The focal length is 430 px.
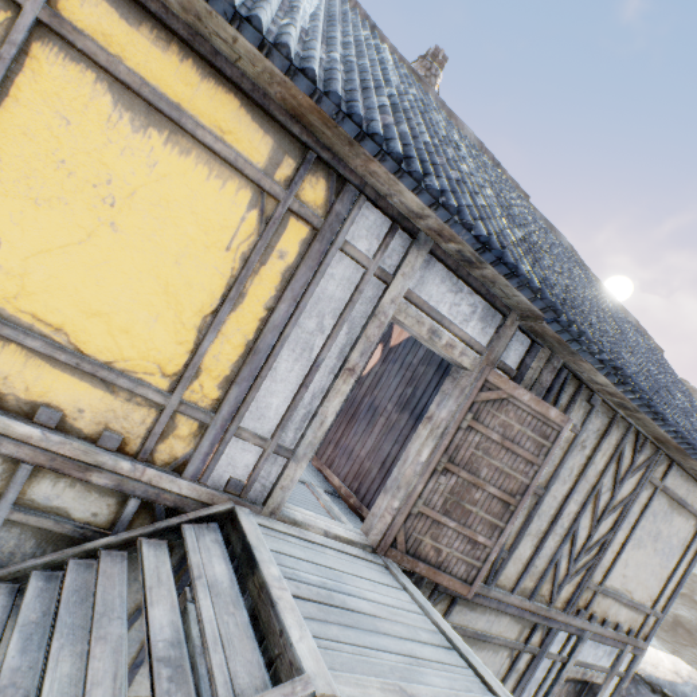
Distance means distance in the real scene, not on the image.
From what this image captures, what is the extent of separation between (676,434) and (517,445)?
2236mm

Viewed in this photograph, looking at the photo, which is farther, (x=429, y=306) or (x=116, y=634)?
(x=429, y=306)

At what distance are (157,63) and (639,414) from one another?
19.0ft

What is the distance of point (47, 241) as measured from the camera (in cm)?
268

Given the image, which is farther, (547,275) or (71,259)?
(547,275)

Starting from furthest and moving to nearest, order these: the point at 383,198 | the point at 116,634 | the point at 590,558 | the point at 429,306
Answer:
the point at 590,558
the point at 429,306
the point at 383,198
the point at 116,634

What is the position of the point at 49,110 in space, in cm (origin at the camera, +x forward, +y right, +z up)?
(259, -183, 144)

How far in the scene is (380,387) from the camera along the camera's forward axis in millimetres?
6751

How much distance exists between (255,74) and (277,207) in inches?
32.6

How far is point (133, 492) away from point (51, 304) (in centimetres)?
147

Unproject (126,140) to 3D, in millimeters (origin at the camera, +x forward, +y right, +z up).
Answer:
(2798, -1452, 1346)

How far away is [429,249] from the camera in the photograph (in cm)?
394

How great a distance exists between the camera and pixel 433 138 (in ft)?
14.8

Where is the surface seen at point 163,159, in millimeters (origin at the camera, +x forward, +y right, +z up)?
(2913, -1262, 1270)

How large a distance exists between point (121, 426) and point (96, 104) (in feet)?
7.03

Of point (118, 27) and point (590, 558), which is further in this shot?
point (590, 558)

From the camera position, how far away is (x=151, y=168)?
114 inches

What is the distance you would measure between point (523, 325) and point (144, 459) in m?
3.71

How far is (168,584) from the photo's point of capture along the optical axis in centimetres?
266

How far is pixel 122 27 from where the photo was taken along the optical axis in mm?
2700

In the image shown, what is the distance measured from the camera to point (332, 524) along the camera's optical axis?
4.25 m

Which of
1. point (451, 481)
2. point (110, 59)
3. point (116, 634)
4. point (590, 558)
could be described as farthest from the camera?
point (590, 558)

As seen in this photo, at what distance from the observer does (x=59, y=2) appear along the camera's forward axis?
2.54 meters
